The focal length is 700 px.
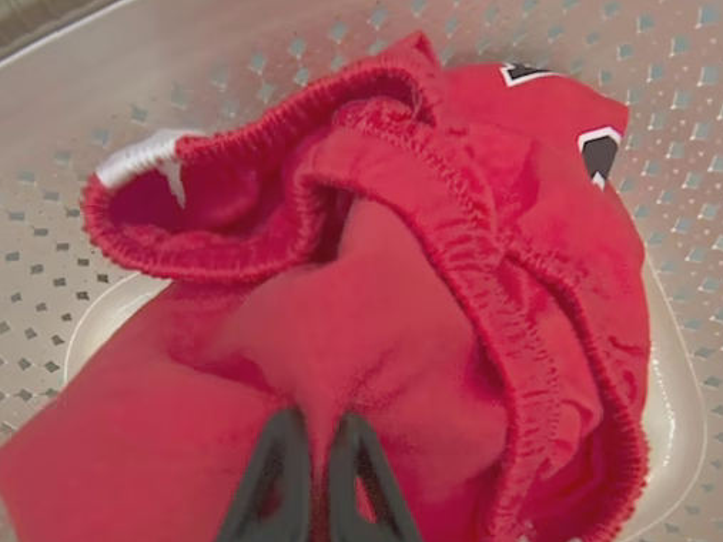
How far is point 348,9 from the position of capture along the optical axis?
210mm

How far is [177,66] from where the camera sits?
0.669 ft

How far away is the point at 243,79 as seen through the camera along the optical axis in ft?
0.702

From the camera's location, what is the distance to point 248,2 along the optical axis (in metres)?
0.199
